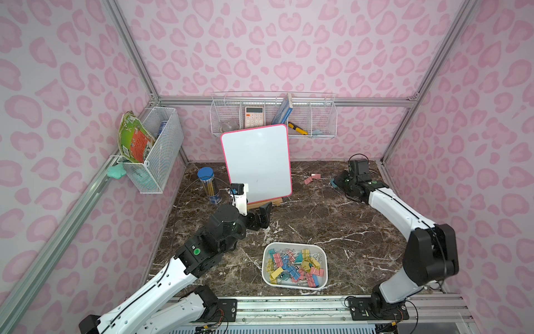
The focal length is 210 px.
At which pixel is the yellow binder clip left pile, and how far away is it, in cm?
(274, 272), 77.7 cm
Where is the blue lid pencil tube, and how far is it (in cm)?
(205, 174), 90.6 cm
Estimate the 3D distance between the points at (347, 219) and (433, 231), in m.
0.531
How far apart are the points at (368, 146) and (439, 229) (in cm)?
82.2
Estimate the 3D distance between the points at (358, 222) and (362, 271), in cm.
22.3
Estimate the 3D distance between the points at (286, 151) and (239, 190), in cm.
40.4
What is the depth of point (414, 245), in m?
0.461
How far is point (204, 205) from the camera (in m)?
1.046
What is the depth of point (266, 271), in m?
0.826
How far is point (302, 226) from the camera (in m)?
0.962
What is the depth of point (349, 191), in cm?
78.1
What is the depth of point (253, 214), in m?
0.581
